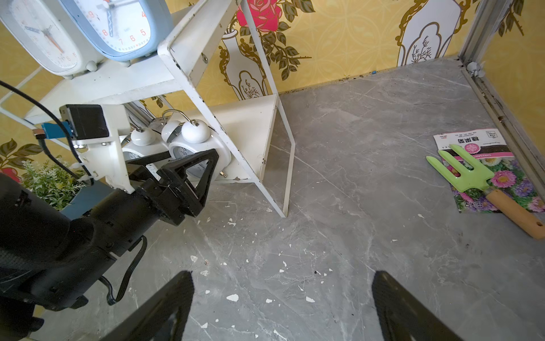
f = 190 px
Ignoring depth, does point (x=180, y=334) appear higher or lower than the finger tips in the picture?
lower

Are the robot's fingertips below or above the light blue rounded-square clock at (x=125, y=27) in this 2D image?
below

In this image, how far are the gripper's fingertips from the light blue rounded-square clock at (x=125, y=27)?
0.281 metres

